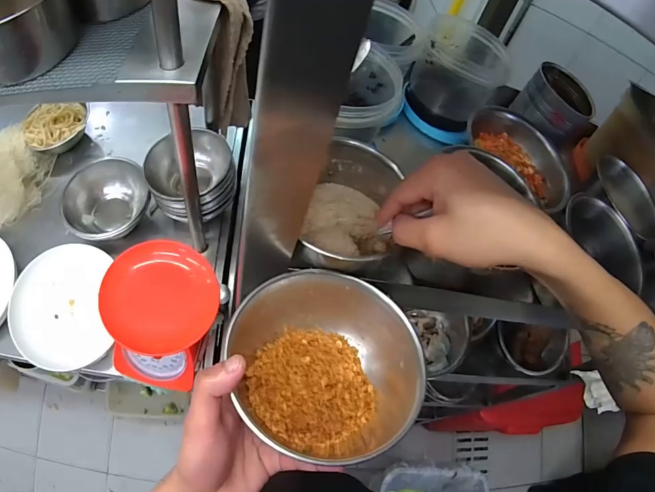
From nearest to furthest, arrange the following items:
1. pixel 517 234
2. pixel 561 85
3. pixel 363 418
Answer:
pixel 517 234
pixel 363 418
pixel 561 85

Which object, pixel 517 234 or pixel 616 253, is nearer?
pixel 517 234

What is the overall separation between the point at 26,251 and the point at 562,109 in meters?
0.945

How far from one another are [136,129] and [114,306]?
1.723ft

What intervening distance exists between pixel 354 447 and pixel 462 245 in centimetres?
17.9

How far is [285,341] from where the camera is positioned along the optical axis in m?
0.338

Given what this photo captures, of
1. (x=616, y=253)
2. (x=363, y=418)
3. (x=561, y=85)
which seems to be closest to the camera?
(x=363, y=418)

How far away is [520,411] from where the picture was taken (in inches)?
41.24

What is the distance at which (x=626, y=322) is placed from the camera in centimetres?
25.7

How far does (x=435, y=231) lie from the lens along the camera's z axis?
273mm

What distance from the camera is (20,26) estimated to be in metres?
0.303

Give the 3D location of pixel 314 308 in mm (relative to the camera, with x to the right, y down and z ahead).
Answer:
(-11, 52, 347)

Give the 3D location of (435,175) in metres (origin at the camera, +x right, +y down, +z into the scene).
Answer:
(0.073, -0.048, 0.273)

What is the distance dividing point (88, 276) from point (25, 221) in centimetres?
23.6

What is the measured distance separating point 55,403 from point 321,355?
1.399 metres

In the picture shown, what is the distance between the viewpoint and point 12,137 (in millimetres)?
672

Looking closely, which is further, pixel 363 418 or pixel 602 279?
pixel 363 418

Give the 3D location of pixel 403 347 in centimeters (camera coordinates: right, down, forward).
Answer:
(6.3, 8.1, 32.9)

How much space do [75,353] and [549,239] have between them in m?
0.671

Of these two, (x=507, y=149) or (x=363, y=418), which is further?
(x=507, y=149)

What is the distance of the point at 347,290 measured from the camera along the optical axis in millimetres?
345

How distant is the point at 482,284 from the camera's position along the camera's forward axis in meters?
0.413

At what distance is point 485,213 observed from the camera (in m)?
0.256
